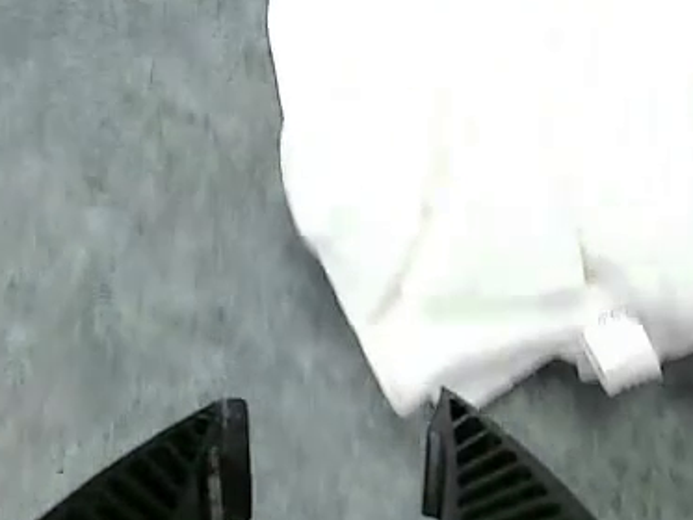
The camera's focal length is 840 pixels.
How far back from the lens is pixel <207, 23> (cm)? Reply in plain English. About 22.0 centimetres.
How far into the scene is pixel <104, 398>, counting from the camera (cm)? Reply in plain English. 21.8 centimetres, roughly.
Pixel <104, 398> to pixel <262, 272>, how far (cm)? Reply in plain English. They're about 5.3 centimetres apart.
Give the depth of pixel <183, 244> relative to the camera. (in cm) Reply in plain English. Somewhere near 21.9 centimetres.
